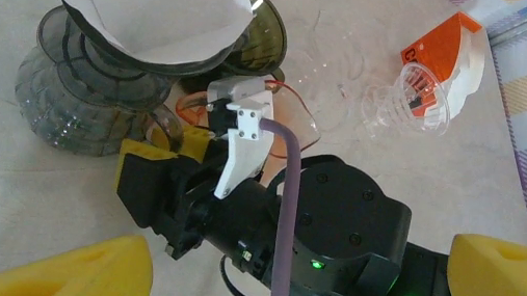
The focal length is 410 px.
What left-right shift would put the TCP in line with the dark dripper at (74, 44)? (in millimeters) Leave out the unit. Count right as positive.
-145
How far forward must the end effector still travel before its fingertips draw even with the dark dripper at (74, 44)? (in millimeters) Leave out the unit.
186
